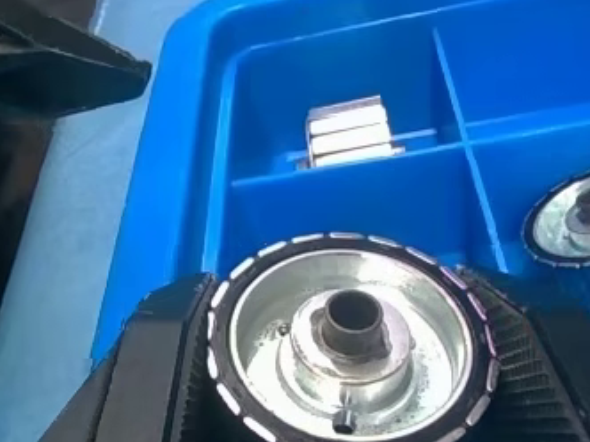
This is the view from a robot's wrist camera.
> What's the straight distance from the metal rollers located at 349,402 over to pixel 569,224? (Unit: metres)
Approximately 0.097 metres.
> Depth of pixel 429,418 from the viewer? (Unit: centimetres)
Roughly 7.7 centimetres from the viewpoint.
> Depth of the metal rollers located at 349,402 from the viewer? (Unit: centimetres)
I'd estimate 7.7 centimetres.
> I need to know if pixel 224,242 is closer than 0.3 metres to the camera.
yes
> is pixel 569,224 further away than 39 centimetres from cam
no
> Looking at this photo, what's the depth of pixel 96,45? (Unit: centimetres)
Roughly 10.8 centimetres.
